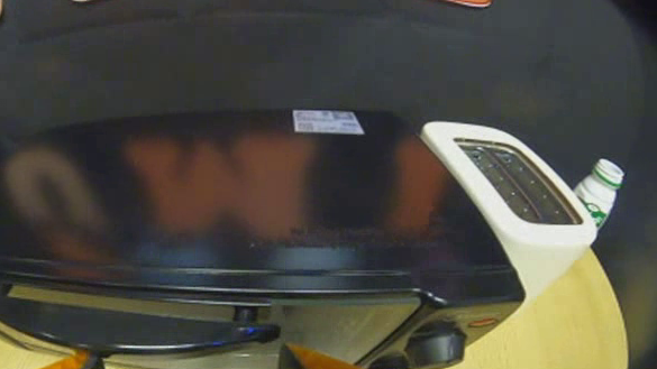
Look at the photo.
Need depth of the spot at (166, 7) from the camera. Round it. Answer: 46cm
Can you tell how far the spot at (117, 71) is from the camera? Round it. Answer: 52cm
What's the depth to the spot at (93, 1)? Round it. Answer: 43cm
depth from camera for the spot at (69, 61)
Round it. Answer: 49cm
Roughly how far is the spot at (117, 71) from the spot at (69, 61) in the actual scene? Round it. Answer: 10cm
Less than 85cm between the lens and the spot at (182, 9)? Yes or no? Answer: Yes
